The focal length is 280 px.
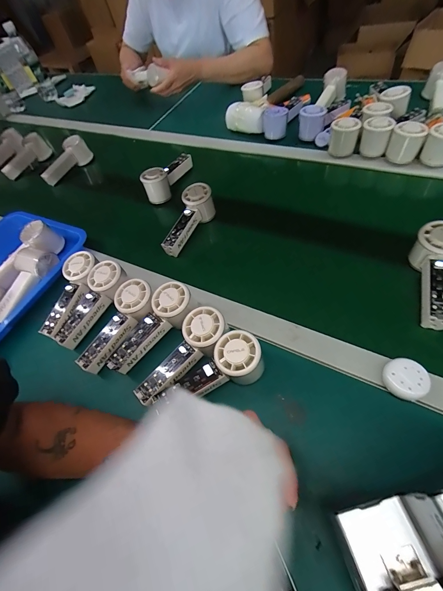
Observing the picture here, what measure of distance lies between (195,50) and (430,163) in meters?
1.04

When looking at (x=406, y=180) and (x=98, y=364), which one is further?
(x=406, y=180)

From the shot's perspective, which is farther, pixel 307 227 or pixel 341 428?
pixel 307 227

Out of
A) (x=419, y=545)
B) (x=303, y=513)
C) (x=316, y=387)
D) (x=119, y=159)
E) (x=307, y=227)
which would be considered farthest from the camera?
(x=119, y=159)

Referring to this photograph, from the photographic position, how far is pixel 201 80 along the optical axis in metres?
0.96

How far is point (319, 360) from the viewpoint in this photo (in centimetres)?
38.1

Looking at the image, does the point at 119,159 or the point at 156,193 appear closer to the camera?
the point at 156,193

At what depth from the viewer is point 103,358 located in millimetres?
398

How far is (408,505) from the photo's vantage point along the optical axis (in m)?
0.23

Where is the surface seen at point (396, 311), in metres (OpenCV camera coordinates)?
(0.298, 0.027, 0.484)

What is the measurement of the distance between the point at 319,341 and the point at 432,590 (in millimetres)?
247

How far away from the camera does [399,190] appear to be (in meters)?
0.64

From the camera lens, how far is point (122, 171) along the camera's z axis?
88.6cm

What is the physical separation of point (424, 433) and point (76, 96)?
1470 mm

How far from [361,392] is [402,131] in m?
0.52

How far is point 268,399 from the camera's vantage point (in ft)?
1.20

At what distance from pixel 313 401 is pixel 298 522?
0.12 meters

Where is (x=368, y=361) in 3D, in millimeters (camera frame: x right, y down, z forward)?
(191, 85, 369)

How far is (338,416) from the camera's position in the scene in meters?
0.34

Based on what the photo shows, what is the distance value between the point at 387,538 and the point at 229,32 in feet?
4.63

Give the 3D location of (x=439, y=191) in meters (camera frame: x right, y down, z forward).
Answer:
(0.474, -0.227, 0.619)

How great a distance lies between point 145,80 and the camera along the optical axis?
941mm

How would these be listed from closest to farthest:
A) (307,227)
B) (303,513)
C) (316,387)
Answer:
(303,513) < (316,387) < (307,227)
